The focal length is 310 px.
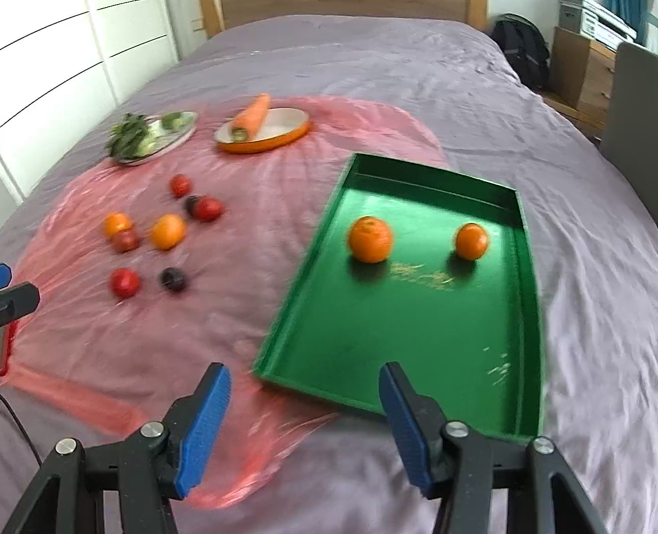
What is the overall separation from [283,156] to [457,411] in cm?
39.6

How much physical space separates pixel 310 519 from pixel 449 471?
16.1 centimetres

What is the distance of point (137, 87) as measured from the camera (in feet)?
4.083

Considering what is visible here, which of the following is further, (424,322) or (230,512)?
(424,322)

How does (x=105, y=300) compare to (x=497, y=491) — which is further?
(x=105, y=300)

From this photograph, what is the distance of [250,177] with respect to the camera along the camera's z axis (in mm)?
408

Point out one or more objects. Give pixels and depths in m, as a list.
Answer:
- green tray (390, 333): 0.259 m

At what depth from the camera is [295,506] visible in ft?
0.548

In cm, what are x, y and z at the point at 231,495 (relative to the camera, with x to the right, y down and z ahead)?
(-6.1, 14.9, 15.7)

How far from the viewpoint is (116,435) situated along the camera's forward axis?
193mm

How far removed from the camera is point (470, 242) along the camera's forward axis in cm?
28.8

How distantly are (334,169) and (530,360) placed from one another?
325 mm

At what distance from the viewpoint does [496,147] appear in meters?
0.475

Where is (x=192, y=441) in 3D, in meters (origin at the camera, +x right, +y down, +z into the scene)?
(-0.035, 0.046, 0.067)

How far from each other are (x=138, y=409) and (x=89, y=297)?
0.171 metres

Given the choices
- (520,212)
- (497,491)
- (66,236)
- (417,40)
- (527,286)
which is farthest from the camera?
(417,40)

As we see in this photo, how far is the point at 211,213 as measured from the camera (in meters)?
0.355

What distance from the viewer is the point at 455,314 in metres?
0.268
